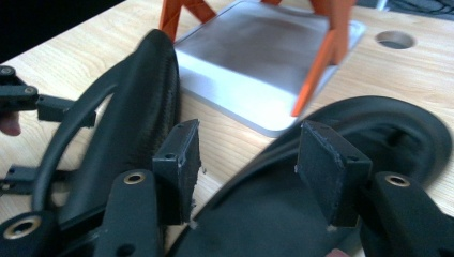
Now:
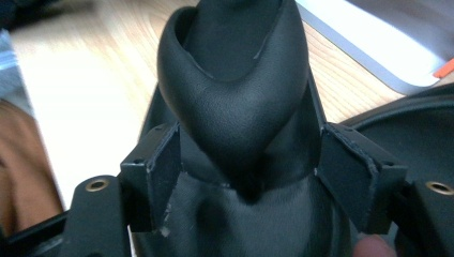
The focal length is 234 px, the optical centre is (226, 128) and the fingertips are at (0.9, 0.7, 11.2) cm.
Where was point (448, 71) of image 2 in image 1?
[300, 106]
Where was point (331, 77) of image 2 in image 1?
[216, 144]
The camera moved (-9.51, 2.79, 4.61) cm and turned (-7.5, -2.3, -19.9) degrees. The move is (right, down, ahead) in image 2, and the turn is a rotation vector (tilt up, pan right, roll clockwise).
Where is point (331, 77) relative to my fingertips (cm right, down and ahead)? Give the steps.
In image 1: (216, 144)
Lens distortion: small
Without the rotation = (216, 144) rotated by (7.5, 2.3, 19.9) degrees = (226, 111)
Disparity in x = 226 - 331 = -105 px
Pixels from centre = 226 - 226 = 0 px
Depth = (focal length · move right - pixels from centre · move ahead) / disparity = (234 · (-9.51) - 0 · 4.61) / (-105) = (-2225.34 - 0) / (-105) = -2225.34 / (-105) = 21.2 cm
Right of the camera = (x - centre x) · depth / focal length = (331 - 226) · 21.2 / 234 = 9.5 cm
Down from the camera = (y - centre y) · depth / focal length = (77 - 128) · 21.2 / 234 = -4.6 cm
From the fingertips = (right, down, depth) - fingertips = (9.5, -4.6, 21.2) - (0.9, 0.7, 11.2) = (8.6, -5.3, 10.0) cm
If I closed now, would that point be between the fingertips? no
